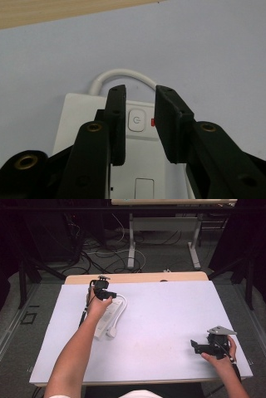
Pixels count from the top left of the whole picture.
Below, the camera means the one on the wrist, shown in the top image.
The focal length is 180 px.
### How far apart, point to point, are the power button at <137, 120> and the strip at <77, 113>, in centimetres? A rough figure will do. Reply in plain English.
The vector from the power button at <137, 120> to the strip at <77, 113> has a length of 5 cm.

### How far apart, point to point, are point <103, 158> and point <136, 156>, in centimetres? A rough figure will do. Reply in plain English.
The vector from point <103, 158> to point <136, 156> has a length of 9 cm.

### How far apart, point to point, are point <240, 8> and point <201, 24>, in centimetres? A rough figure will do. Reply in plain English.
The vector from point <240, 8> to point <201, 24> has a length of 9 cm.

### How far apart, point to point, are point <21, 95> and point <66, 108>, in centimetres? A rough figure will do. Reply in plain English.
The vector from point <21, 95> to point <66, 108> has a length of 6 cm.

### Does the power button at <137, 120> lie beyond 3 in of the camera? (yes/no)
Yes.

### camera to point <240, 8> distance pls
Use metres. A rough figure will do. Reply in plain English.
Looking through the camera, point <240, 8> is about 0.28 m away.

